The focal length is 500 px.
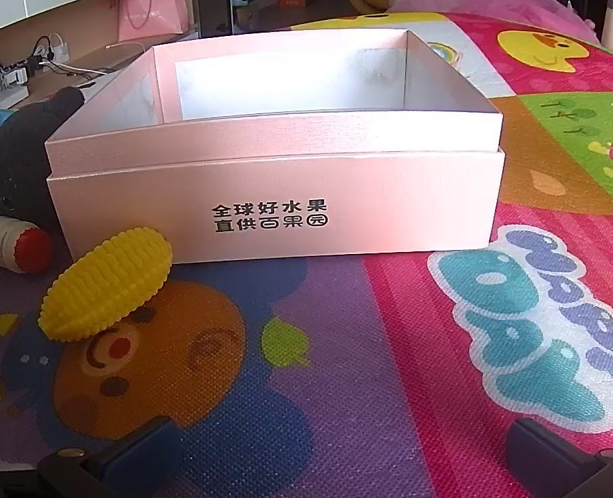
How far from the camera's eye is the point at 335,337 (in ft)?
0.605

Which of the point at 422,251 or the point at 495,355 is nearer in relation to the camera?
the point at 495,355

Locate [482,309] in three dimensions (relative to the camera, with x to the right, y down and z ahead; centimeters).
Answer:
(7.1, 2.4, 19.2)

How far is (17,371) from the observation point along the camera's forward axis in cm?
17.5

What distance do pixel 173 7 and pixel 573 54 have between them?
2.038m

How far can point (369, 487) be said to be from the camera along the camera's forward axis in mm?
132

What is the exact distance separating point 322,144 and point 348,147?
10 millimetres

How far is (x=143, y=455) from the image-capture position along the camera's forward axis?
10.3cm

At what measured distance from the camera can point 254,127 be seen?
19.0cm

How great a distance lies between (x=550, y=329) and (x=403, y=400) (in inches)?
2.92

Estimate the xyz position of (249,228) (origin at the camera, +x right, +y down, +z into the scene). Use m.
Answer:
(-0.025, -0.009, 0.213)

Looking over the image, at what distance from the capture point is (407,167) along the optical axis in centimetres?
19.9

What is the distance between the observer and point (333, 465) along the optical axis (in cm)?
14.0

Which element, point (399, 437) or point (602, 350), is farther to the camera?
point (602, 350)

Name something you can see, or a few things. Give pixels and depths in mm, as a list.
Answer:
- black plush (15,169): 219 mm
- red cap (23,246): 211 mm
- pink open box (269,189): 202 mm
- yellow corn toy (109,283): 184 mm

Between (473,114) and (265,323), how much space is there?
118 mm

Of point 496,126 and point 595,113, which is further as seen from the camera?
point 595,113

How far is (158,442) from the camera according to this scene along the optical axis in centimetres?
11.0
